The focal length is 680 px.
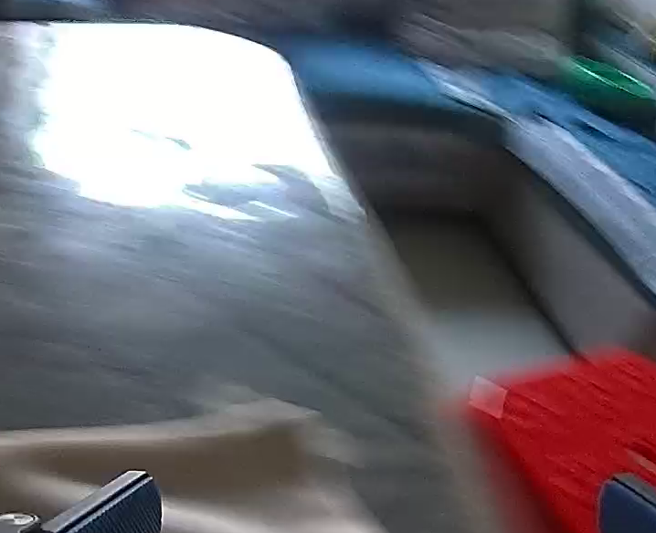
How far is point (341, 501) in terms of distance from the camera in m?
0.204

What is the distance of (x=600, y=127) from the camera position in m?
1.657

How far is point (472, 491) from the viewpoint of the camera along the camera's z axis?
219mm

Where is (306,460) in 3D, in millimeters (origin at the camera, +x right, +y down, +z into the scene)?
(-8, 64, 216)

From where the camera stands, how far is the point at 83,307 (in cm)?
25.3

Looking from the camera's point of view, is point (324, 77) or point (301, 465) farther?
point (324, 77)

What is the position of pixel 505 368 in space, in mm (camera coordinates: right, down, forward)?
(364, 208, 1339)

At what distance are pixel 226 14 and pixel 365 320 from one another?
169.4 cm

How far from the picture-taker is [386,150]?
160.3 cm

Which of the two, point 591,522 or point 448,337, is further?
point 448,337

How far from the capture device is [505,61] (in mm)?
1946

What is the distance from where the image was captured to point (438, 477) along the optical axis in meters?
0.221

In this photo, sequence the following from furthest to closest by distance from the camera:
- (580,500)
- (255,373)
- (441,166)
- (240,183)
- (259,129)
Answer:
(441,166) → (580,500) → (259,129) → (240,183) → (255,373)

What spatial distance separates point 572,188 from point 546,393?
0.953 meters

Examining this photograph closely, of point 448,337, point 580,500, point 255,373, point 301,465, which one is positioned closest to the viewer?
point 301,465

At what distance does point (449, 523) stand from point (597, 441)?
0.391 m

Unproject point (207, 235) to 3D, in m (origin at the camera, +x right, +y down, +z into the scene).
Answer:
(-0.056, -0.015, 0.312)

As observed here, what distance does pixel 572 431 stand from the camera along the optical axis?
542 mm

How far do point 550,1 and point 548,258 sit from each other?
3.440 ft

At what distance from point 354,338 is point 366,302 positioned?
27 millimetres

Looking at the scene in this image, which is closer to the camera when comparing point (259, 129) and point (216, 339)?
point (216, 339)

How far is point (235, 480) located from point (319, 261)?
0.133m

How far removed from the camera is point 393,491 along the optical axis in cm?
21.2
